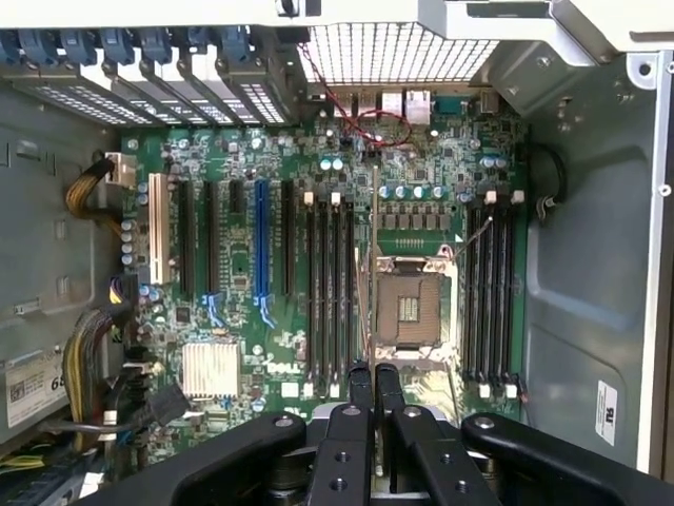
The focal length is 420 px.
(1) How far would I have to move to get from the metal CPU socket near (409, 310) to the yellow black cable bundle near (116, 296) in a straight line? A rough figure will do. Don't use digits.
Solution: Twenty-two centimetres
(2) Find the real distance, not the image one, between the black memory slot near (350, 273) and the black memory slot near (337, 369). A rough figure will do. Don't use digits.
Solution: Eight centimetres
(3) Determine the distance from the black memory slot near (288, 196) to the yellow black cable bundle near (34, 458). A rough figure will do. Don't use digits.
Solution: Twenty-five centimetres
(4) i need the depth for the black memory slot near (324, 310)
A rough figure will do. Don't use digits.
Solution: Thirty-three centimetres
